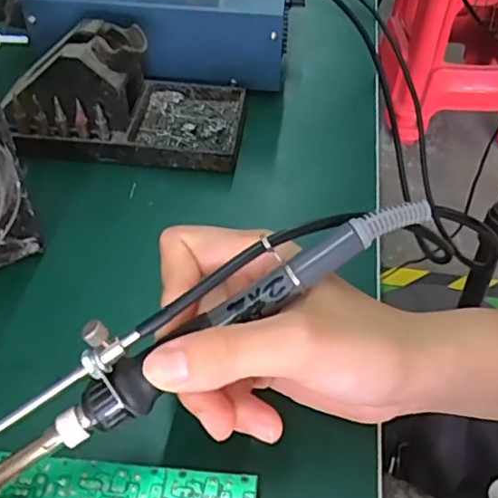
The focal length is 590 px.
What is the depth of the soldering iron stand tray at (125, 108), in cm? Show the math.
Opposite edges: (1, 102), (244, 124)
Real span ≈ 15.8 cm
Span in pixels = √((244 - 1)² + (124 - 102)²) = 244 px
Distance = focal length × real span / span in pixels = 590 × 15.8 / 244 = 38.2 cm
